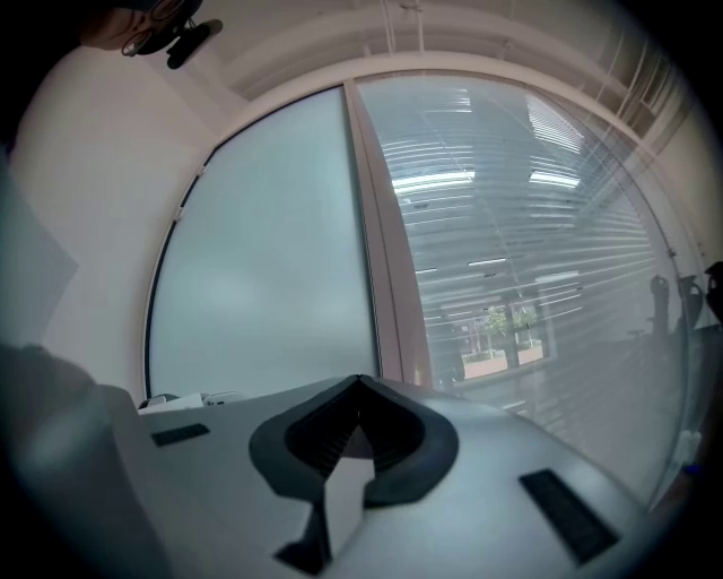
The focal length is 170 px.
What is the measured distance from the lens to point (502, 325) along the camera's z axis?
216 millimetres

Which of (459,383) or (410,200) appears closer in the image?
(459,383)

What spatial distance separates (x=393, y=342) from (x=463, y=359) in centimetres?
11.1

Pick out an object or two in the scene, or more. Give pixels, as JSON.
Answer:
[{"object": "door", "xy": [271, 261]}]

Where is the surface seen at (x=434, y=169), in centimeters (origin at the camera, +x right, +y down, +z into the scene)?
(15.7, -25.9, 30.2)

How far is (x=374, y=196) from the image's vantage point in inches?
11.59

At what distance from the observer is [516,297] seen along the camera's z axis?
0.714 ft

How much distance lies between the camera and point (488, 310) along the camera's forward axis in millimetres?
225

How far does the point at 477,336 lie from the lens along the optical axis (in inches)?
8.71

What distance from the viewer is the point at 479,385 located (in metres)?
0.206

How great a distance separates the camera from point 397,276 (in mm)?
246

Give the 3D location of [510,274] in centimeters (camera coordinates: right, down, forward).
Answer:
(24.4, -2.7, 22.7)

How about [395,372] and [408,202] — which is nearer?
[395,372]

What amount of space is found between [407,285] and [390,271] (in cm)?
3.2

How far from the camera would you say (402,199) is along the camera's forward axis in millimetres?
296

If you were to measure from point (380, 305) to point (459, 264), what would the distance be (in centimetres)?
14.4

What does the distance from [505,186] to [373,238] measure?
312 millimetres
